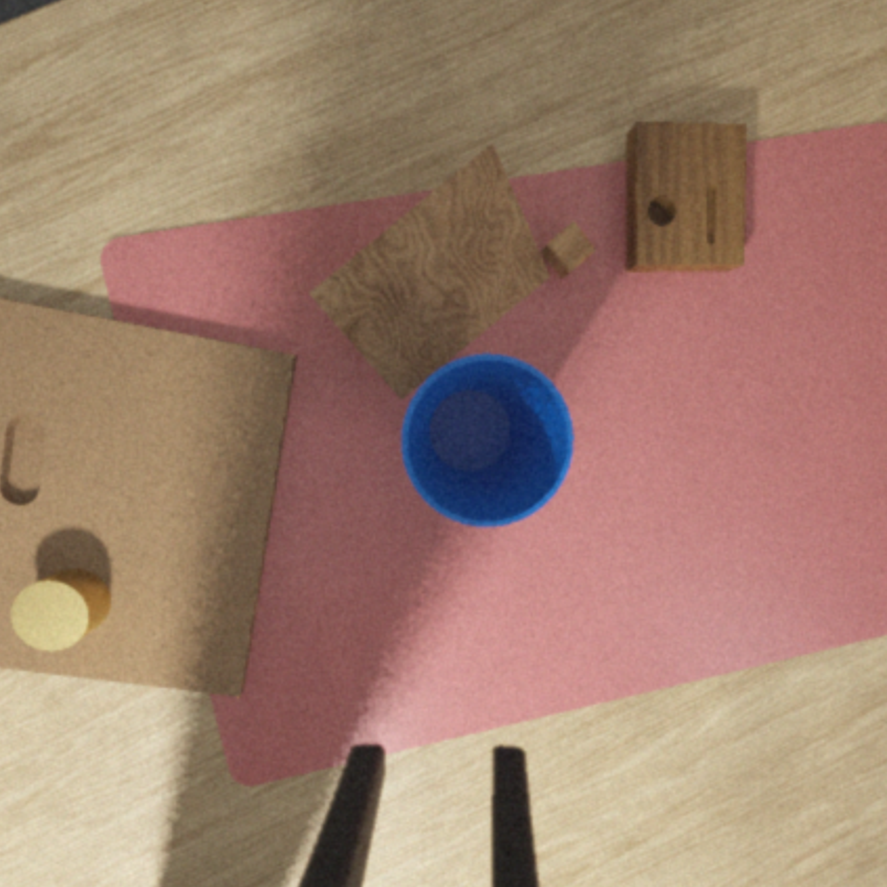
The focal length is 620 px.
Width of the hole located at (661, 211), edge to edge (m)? 0.018
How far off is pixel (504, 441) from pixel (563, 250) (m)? 0.121
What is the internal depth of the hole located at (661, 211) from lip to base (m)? 0.018
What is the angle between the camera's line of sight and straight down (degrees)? 5
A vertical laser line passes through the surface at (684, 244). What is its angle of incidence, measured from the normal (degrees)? 0
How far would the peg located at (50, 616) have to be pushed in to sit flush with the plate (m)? 0.027
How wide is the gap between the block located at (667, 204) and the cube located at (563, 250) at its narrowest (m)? 0.025
